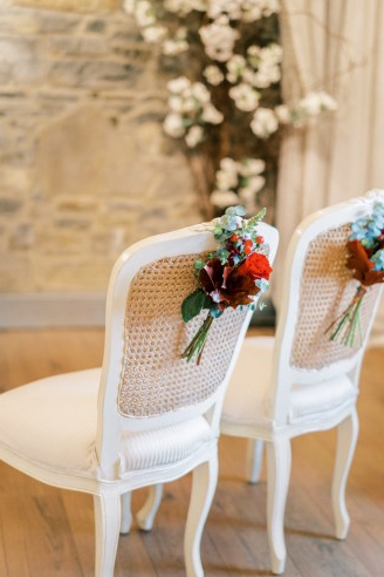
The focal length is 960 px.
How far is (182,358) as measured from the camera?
7.70 ft

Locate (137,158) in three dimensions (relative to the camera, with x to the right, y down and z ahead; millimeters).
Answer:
(-278, -660, 4892)

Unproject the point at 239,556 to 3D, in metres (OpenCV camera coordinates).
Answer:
(0.14, 0.81, 2.87)

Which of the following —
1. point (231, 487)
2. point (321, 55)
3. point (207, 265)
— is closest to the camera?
point (207, 265)

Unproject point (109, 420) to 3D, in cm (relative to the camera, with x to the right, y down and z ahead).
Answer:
(-20, 32, 229)

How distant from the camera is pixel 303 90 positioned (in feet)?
15.4

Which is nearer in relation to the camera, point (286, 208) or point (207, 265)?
point (207, 265)

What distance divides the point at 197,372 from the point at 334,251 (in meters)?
0.52

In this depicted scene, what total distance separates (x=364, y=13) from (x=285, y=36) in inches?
15.6

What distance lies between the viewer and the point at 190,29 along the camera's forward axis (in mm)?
4741

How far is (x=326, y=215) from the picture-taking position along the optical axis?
253 cm

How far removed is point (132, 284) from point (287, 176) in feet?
9.27

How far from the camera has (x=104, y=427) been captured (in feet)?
7.51

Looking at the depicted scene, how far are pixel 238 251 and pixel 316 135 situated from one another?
2.64m

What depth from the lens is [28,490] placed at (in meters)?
3.21

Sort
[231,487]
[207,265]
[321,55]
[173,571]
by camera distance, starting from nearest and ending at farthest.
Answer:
[207,265] < [173,571] < [231,487] < [321,55]

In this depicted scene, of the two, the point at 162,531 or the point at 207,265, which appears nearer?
the point at 207,265

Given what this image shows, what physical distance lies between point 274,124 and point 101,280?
121cm

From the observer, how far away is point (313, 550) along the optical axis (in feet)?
9.57

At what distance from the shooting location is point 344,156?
473 centimetres

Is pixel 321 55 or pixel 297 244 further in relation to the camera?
pixel 321 55

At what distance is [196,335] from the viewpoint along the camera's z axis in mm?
2321

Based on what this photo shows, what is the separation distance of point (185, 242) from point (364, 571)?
125 cm
